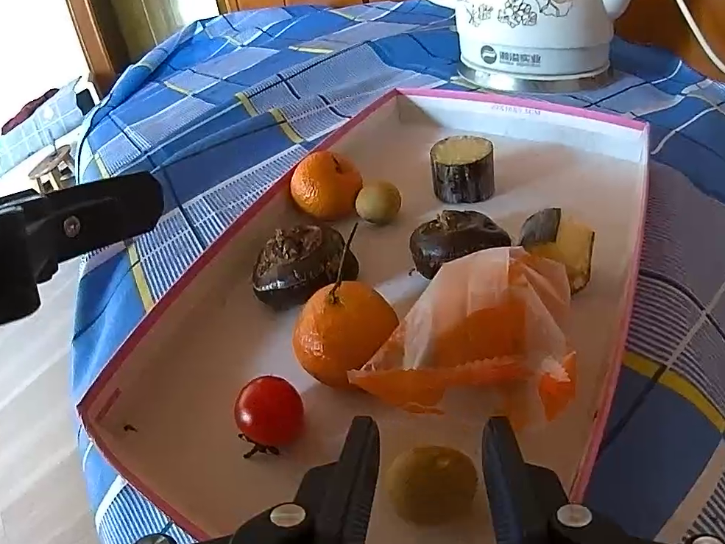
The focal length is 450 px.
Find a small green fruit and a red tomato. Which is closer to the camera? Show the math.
Small green fruit: pixel (377, 202), depth ≈ 23.2 cm
Red tomato: pixel (269, 410), depth ≈ 15.0 cm
Comparison: 15.0 < 23.2
Answer: red tomato
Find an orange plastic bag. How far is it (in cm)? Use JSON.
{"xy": [484, 327], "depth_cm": 13.7}
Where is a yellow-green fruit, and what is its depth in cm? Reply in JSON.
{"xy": [430, 484], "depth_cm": 13.5}
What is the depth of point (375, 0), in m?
0.72
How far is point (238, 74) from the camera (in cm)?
52.0
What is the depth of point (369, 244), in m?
0.23
